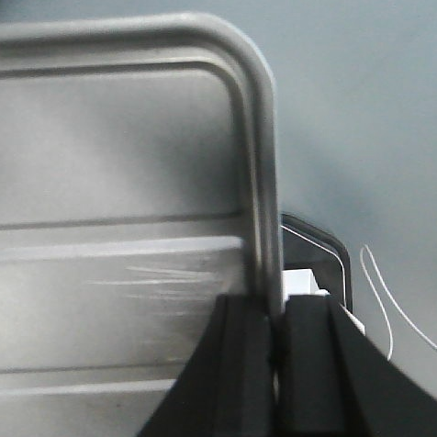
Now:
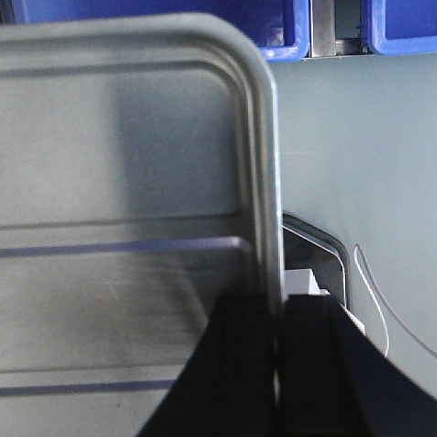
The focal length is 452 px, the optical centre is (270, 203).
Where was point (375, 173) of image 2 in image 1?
[375, 173]
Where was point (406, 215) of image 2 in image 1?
[406, 215]
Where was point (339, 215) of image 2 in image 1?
[339, 215]
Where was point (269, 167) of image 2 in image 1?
moved
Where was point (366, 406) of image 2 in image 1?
on the gripper
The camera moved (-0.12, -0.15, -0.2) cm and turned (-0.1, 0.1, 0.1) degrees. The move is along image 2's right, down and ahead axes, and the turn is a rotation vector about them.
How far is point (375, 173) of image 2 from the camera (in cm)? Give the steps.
Same point in image 1: (375, 173)
Lens distortion: small
With the camera's turn undone = (375, 173) rotated by (0.1, -0.1, -0.1) degrees = (374, 172)
Disparity in x = 374 − 375 = -1 px, too small to triangulate
Depth ≈ 95.7 cm
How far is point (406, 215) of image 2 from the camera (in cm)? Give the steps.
Same point in image 1: (406, 215)
Lens distortion: small
With the camera's turn undone = (406, 215) rotated by (0.1, -0.1, -0.1) degrees = (405, 214)
Disparity in x = 405 − 406 = -1 px, too small to triangulate
Depth ≈ 95.7 cm
